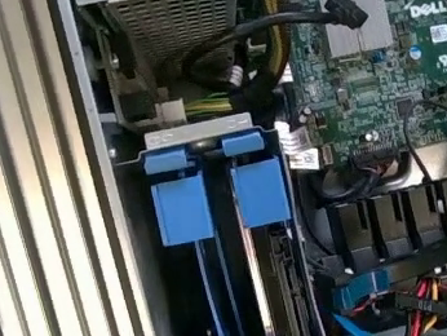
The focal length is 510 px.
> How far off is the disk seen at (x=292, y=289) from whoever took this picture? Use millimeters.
219 mm, roughly.
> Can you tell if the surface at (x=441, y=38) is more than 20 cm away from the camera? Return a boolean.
True
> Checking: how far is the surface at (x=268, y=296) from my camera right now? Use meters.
Around 0.219 m.
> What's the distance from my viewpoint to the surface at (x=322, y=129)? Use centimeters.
35.6 cm or so.
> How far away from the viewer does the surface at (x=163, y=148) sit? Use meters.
0.217 m from the camera.
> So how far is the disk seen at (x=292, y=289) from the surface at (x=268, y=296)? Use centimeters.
The distance is about 1.1 cm.
